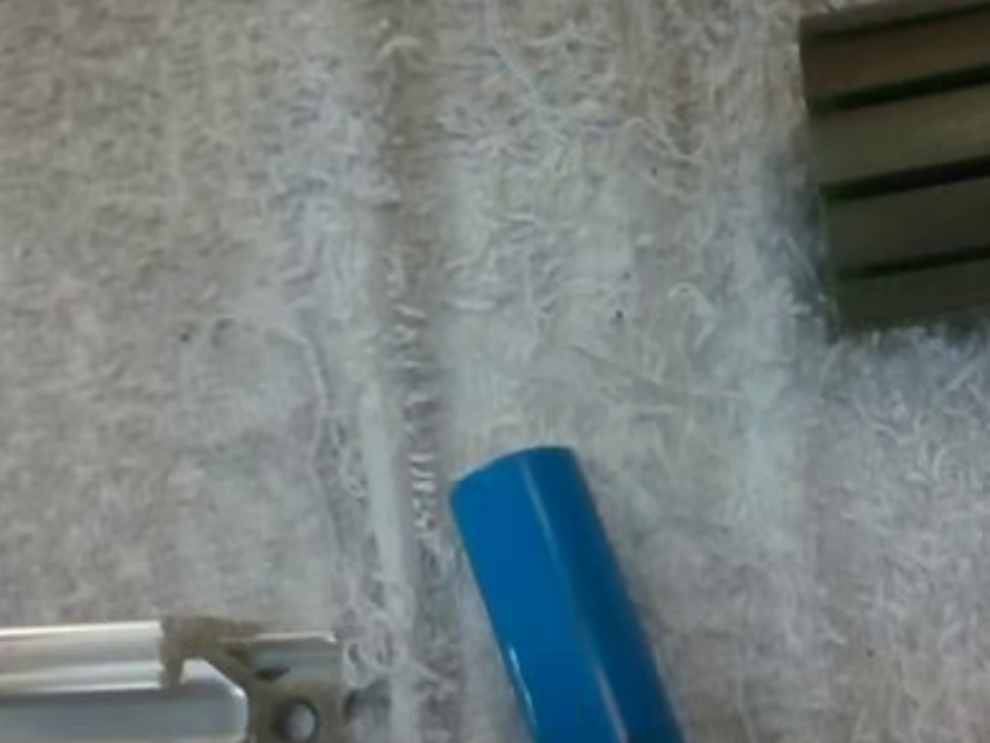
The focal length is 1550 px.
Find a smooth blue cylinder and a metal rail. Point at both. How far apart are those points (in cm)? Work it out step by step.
Smooth blue cylinder: at (591, 708), depth ≈ 18.9 cm
Metal rail: at (97, 723), depth ≈ 19.2 cm
Offset across the image ≈ 6.1 cm
Depth offset = 19.2 - 18.9 = 0.3 cm
Total distance = √(offset across the image² + depth offset²) = √(6.1² + 0.3²) = 6.1 cm
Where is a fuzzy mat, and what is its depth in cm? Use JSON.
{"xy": [148, 212], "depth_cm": 23.3}
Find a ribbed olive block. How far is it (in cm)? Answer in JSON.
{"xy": [988, 141], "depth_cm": 17.6}
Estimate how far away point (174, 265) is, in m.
0.23
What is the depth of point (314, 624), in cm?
21.2
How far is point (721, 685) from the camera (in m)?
0.20
